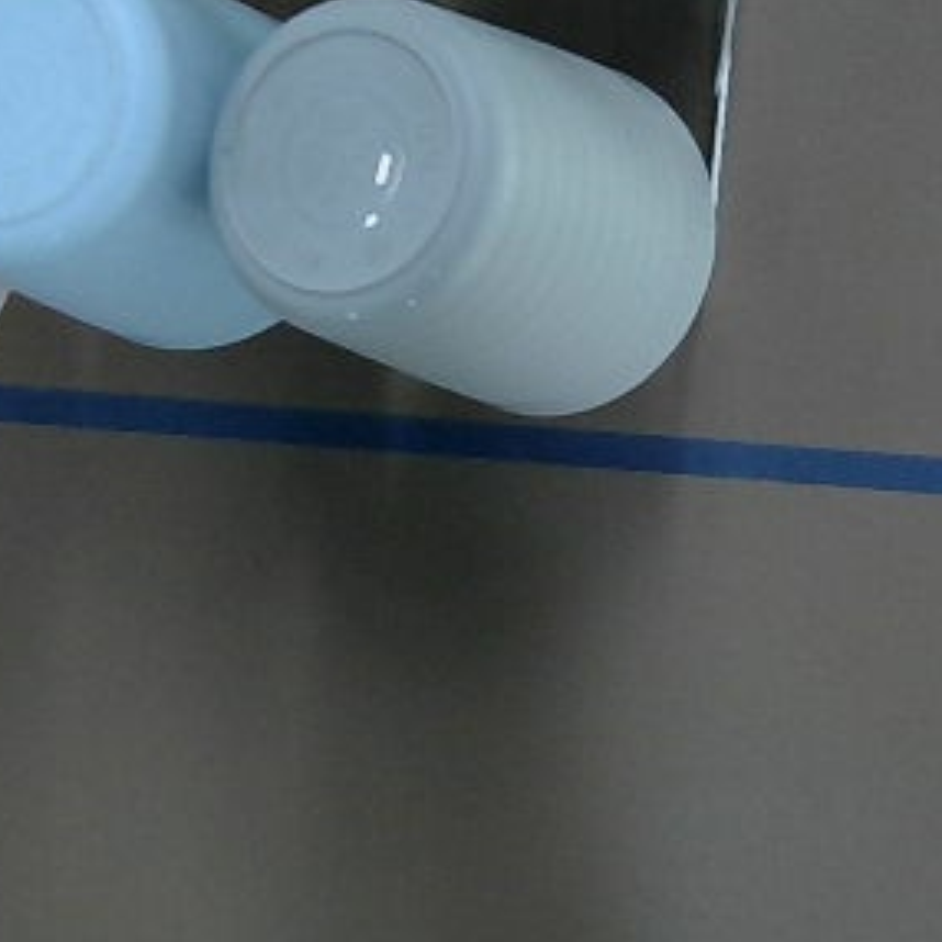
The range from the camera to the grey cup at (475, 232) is 24.1 cm.
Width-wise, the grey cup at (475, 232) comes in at 6.1 cm.
